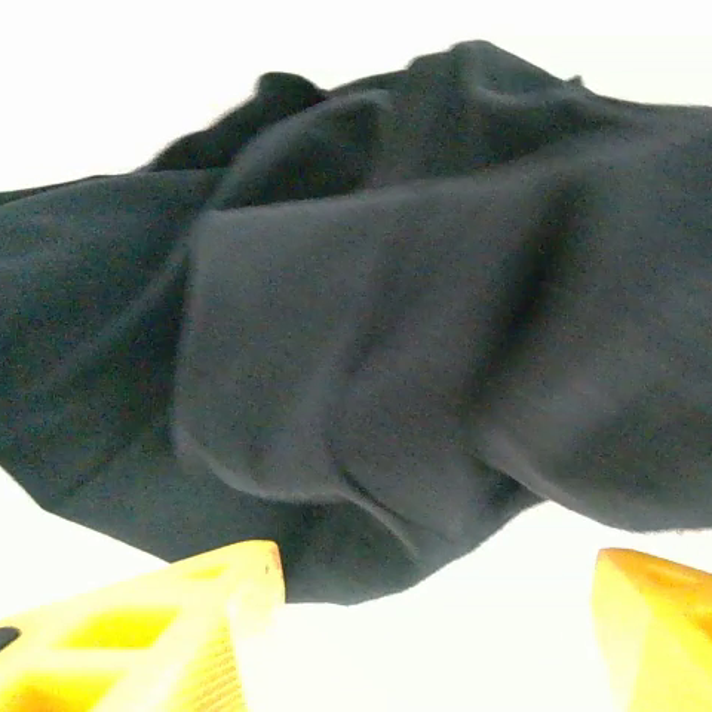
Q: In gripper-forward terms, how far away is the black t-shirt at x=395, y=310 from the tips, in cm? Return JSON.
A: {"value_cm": 5.5}
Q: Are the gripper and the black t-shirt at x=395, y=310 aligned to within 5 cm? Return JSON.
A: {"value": true}
